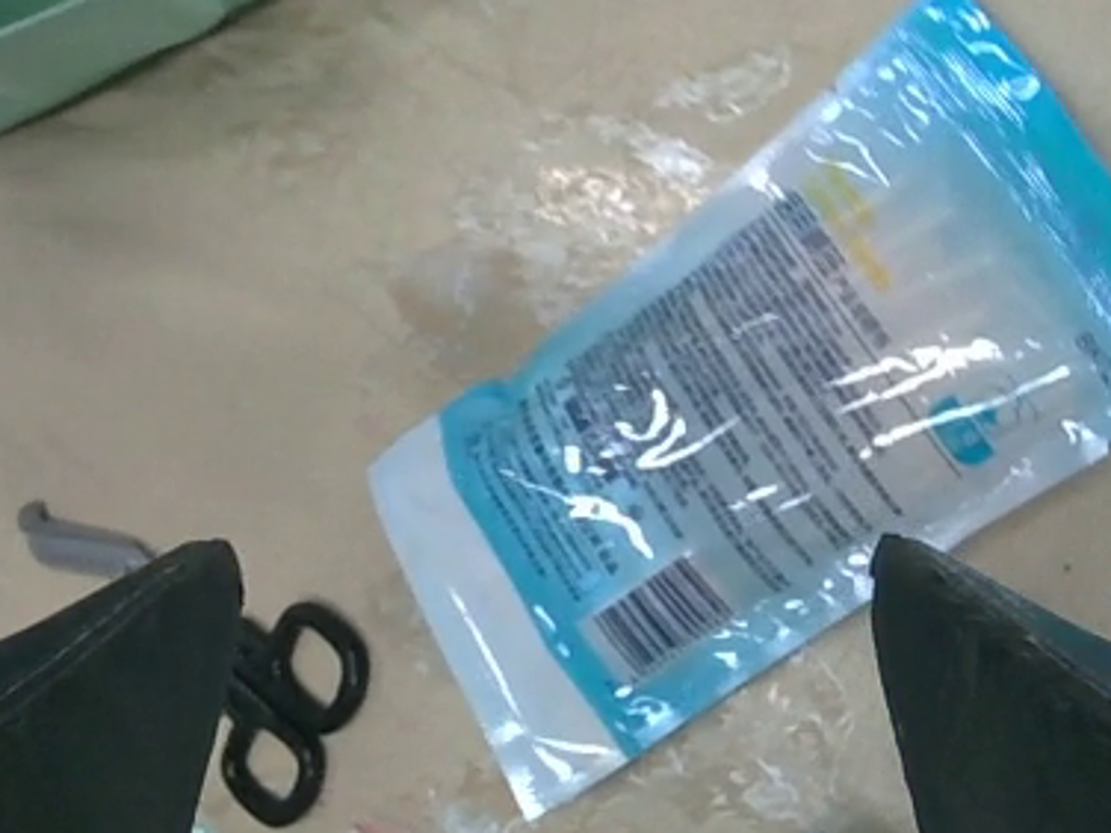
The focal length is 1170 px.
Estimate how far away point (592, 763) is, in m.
0.26
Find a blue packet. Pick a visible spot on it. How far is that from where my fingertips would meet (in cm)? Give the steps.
Where the fingertips would meet: at (547, 569), depth ≈ 14.9 cm
Blue packet: at (920, 314), depth ≈ 22.9 cm
Ahead = object depth - fingertip depth = 22.9 - 14.9 = 8.0 cm
Right of the fingertips ≈ 7.3 cm
Down from the fingertips ≈ -4.0 cm
Total distance = sqrt(ahead^2 + right^2 + down^2) = sqrt(8.0^2 + 7.3^2 + (-4.0)^2) = 11.5 cm
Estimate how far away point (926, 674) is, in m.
0.12
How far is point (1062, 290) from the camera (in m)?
0.22
